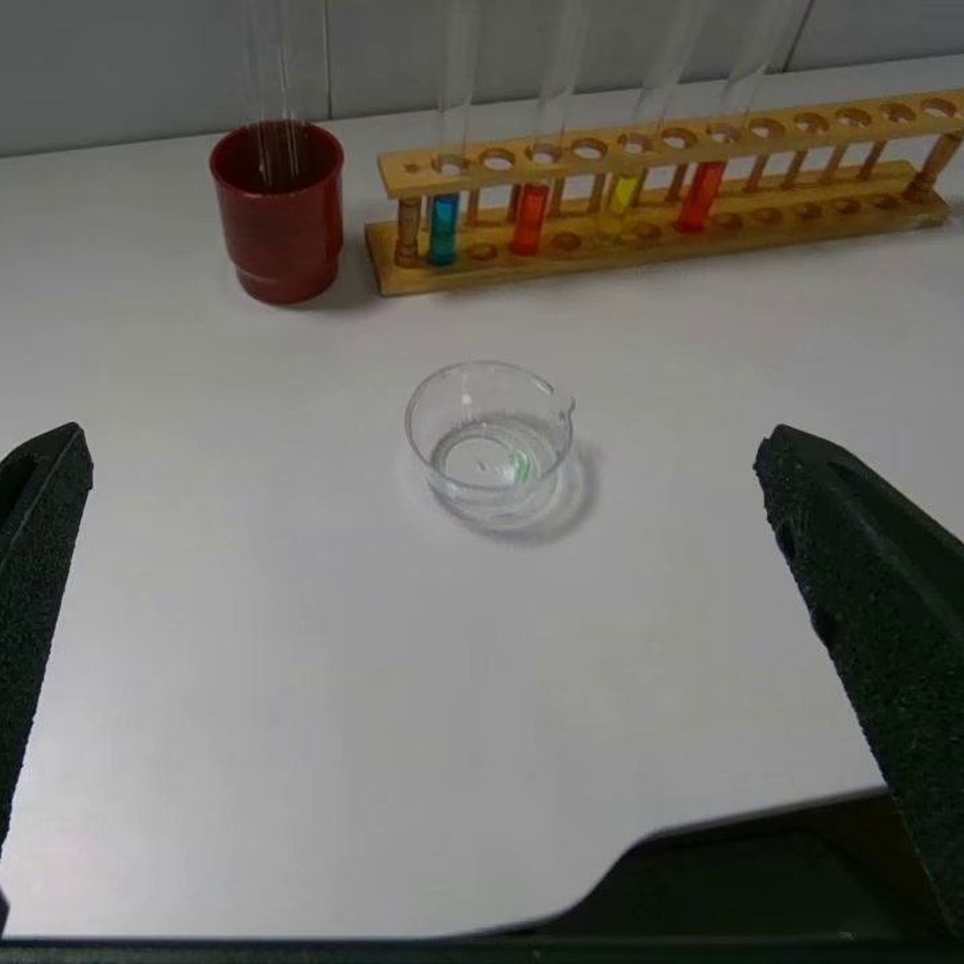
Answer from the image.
A vertical line sweeps across the photo from left to right. Which does it reach last, the red tube near (707,178) or the red cup?
the red tube
From the camera's view, to catch the red cup before it topples sideways into the residue-stained test tube near (529,192), put the support on its right or left side?
right
If the red tube near (707,178) slid steadily rightward across the picture while the residue-stained test tube near (529,192) stayed put, would their side-to-side gap shrink at first?
no
